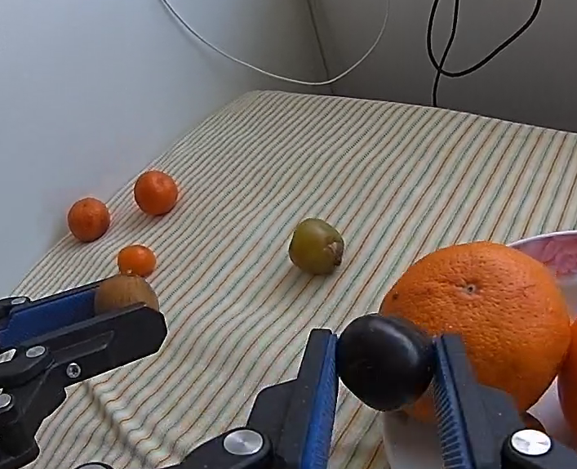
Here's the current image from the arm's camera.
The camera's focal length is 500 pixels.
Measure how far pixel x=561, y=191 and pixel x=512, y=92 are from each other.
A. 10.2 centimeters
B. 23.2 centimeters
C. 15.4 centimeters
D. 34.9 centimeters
B
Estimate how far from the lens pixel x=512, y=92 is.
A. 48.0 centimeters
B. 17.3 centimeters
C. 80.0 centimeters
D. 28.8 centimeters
A
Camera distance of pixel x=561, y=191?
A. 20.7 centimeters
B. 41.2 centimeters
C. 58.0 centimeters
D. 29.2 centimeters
D
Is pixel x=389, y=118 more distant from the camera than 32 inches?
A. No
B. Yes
A
